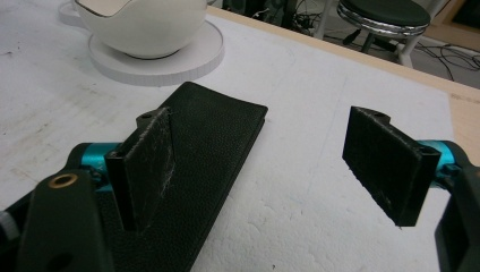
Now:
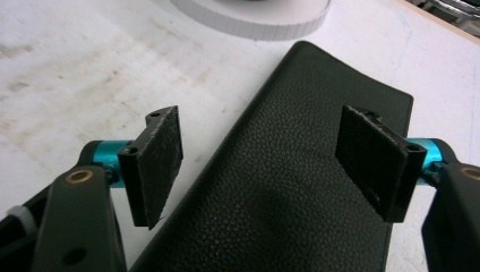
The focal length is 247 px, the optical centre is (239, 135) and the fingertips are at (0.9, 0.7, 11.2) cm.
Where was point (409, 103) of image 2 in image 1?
[263, 113]
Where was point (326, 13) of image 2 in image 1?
[220, 57]
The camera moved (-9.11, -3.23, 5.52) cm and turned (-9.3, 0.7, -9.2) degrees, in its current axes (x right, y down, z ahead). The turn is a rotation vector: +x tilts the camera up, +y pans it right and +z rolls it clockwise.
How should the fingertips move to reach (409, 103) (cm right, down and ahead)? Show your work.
Match in image 1: (263, 113)
Lens distortion: small
Without the rotation = (263, 113) rotated by (9.3, -0.7, 9.2) degrees = (267, 76)
Shift in x = 267 - 409 = -142 px
Pixels from centre = 267 - 239 = 28 px
Depth = (focal length * move right - pixels from centre * move ahead) / shift = (247 * (-9.11) - 28 * 5.52) / (-142) = (-2250.17 - 154.56) / (-142) = -2404.73 / (-142) = 16.9 cm
Right of the camera = (x - centre x) * depth / focal length = (409 - 239) * 16.9 / 247 = 11.6 cm
Down from the camera = (y - centre y) * depth / focal length = (103 - 135) * 16.9 / 247 = -2.2 cm
Offset = (right, down, depth) - fingertips = (11.6, -2.2, 16.9) - (0.9, 0.7, 11.2) = (10.7, -2.9, 5.7) cm
Is that point where the fingertips would close? no
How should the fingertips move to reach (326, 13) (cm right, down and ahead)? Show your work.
Match in image 1: (220, 57)
Lens distortion: small
Without the rotation = (220, 57) rotated by (9.3, -0.7, 9.2) degrees = (233, 8)
Shift in x = 233 - 326 = -93 px
Pixels from centre = 233 - 239 = -6 px
Depth = (focal length * move right - pixels from centre * move ahead) / shift = (247 * (-9.11) - (-6) * 5.52) / (-93) = (-2250.17 - (-33.12)) / (-93) = -2217.05 / (-93) = 23.8 cm
Right of the camera: about 8.5 cm
Down from the camera: about -11.9 cm
Offset = (right, down, depth) - fingertips = (8.5, -11.9, 23.8) - (0.9, 0.7, 11.2) = (7.6, -12.6, 12.6) cm
Is that point where the fingertips would close? no
